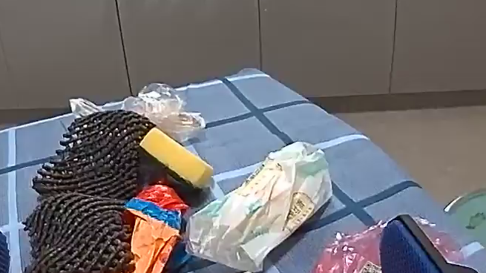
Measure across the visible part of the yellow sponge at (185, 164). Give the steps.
True size ≈ 8.1 cm
Edges: (144, 135), (211, 182)
Apparent size = √((211 − 144)² + (182 − 135)²) = 82 px
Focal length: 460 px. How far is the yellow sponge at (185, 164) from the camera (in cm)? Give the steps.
Depth = focal length × true size / apparent size = 460 × 8.1 / 82 = 45.4 cm
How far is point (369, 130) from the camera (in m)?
1.395
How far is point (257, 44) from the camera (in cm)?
140.2
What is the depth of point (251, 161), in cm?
50.5
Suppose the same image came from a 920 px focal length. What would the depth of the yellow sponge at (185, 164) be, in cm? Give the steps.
Depth = focal length × true size / apparent size = 920 × 8.1 / 82 = 90.9 cm
